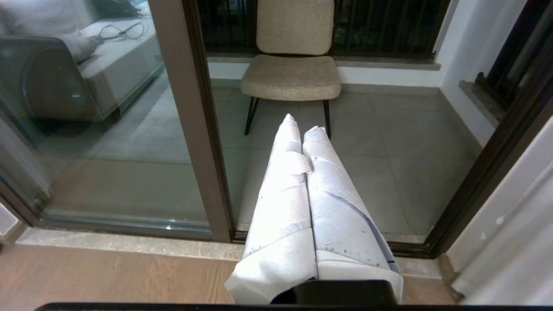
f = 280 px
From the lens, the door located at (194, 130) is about 89.7 cm away.
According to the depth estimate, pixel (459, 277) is 108.5 cm from the camera.
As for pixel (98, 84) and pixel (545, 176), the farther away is pixel (98, 84).
